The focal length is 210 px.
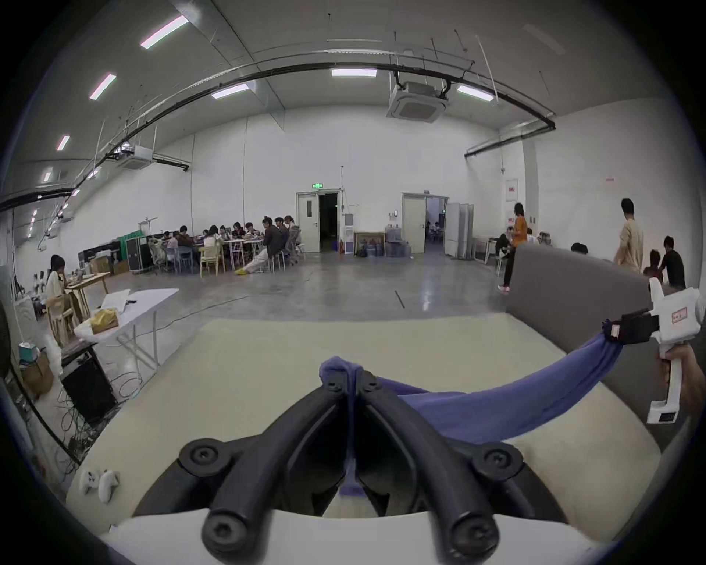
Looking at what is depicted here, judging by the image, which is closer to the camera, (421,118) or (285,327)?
(285,327)

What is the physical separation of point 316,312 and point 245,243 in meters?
3.513

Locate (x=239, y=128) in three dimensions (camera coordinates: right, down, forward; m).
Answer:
(-4.180, -5.697, 5.541)

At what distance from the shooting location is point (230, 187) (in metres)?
6.207

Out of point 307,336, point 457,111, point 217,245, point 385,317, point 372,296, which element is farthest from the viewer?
point 457,111

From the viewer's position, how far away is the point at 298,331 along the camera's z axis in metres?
1.073

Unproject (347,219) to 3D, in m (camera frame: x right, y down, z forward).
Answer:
(-0.184, -2.104, 6.615)

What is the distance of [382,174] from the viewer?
21.050 feet

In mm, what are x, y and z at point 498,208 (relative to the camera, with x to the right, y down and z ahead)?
(5803, -3027, 6736)

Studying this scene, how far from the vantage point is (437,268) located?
5034mm

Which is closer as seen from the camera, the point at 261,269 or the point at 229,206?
the point at 261,269

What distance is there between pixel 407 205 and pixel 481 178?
335.2cm

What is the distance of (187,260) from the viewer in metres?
4.501

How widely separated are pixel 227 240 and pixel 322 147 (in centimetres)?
432.5

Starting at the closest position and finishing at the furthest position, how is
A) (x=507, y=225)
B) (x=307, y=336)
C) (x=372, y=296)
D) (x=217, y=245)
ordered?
(x=307, y=336) < (x=372, y=296) < (x=217, y=245) < (x=507, y=225)

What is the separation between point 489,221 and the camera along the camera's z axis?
6.889m

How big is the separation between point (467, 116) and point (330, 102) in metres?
5.034

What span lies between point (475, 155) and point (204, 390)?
28.049 ft

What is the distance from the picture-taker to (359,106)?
5.598m

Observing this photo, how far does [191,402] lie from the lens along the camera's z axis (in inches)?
20.18

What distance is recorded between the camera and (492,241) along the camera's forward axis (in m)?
5.351

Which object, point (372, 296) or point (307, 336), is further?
point (372, 296)

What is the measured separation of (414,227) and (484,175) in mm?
3736
